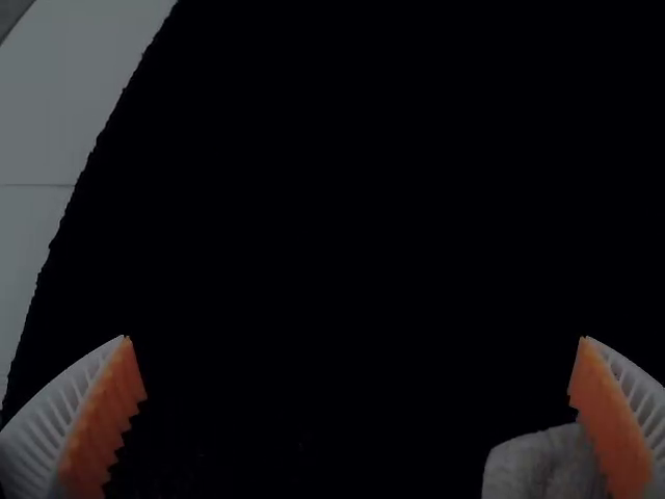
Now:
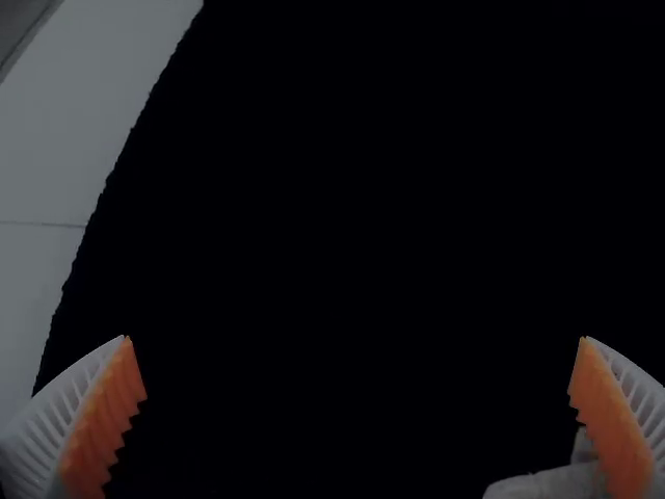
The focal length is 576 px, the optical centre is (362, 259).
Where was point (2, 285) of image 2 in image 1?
out of view
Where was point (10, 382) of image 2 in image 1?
out of view
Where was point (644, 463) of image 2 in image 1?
on the gripper
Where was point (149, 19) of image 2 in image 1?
out of view
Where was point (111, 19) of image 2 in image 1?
out of view
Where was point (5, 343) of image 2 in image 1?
out of view
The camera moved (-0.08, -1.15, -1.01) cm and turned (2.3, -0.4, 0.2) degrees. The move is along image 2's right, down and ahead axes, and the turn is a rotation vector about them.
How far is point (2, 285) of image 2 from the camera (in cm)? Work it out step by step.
Match in image 1: out of view, so can't triangulate
Depth by eye: about 28.6 cm
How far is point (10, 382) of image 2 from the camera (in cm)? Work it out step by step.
Match in image 1: out of view, so can't triangulate
Depth by eye: about 25.2 cm
